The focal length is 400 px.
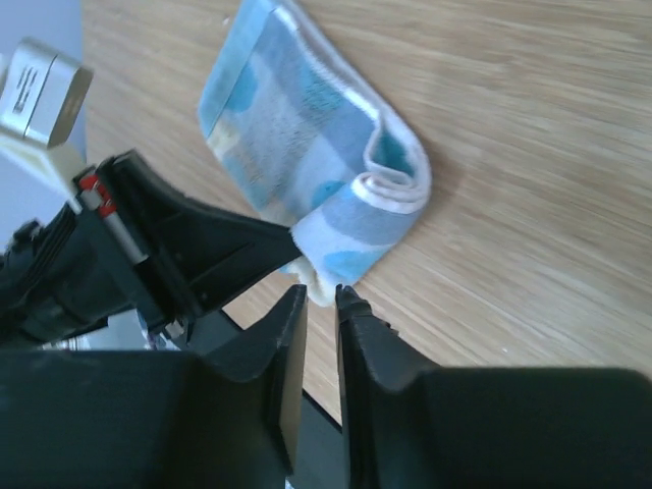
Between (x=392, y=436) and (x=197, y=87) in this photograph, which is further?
(x=197, y=87)

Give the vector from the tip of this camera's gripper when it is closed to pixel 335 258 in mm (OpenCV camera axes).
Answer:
(8, -9, 99)

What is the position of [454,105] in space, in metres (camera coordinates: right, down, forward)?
(0.068, -0.074, 0.212)

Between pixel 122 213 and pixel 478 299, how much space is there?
7.65 inches

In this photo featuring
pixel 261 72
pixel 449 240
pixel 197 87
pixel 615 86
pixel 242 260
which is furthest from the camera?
pixel 197 87

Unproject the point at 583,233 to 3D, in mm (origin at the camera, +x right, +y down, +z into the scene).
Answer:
(118, -5, 183)

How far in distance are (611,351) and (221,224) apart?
0.696 feet

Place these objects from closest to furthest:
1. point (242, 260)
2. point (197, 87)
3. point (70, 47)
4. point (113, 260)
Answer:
point (113, 260)
point (242, 260)
point (197, 87)
point (70, 47)

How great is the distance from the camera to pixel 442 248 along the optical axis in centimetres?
23.3

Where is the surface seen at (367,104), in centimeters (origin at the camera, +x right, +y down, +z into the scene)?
(2.4, -8.4, 23.9)

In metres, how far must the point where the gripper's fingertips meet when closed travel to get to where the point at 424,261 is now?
0.113

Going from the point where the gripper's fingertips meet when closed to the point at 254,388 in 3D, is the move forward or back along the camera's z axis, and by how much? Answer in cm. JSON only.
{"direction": "back", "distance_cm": 10.6}

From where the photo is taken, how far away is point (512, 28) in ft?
0.610

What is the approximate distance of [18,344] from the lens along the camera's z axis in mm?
210

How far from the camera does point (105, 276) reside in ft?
0.680

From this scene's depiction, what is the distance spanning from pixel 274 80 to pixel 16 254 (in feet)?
0.635

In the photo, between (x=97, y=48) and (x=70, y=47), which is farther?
(x=70, y=47)

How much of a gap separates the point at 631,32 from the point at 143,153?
0.468 meters

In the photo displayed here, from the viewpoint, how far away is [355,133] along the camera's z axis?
0.252 metres

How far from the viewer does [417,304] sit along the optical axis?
25.3cm

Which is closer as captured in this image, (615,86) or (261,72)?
(615,86)

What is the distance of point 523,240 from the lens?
0.662 ft

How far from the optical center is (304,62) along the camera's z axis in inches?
10.38

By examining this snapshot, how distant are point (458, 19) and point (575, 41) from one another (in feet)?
0.187

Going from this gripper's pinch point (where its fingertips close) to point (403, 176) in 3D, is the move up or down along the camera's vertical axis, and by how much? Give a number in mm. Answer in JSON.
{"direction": "up", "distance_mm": 56}

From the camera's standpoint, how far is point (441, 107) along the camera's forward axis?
217mm

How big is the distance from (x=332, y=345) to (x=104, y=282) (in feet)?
0.564
